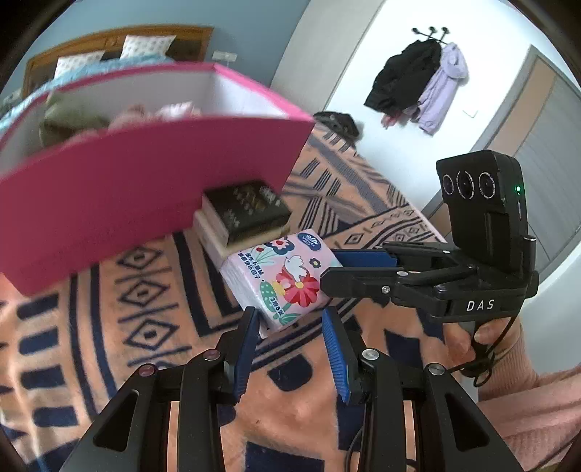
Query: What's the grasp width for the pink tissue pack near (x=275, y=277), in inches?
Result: I'd estimate 2.0 inches.
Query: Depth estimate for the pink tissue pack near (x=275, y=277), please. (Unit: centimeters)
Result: Close to 13.0 centimeters.
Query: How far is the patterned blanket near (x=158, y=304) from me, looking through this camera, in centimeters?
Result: Around 13.9 centimeters.
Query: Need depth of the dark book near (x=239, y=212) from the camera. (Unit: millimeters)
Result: That's 162 millimeters.
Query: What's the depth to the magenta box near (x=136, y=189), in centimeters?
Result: It's about 11.6 centimeters away.
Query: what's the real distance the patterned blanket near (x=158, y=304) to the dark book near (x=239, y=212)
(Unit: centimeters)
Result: Straight line: 9.2 centimeters.
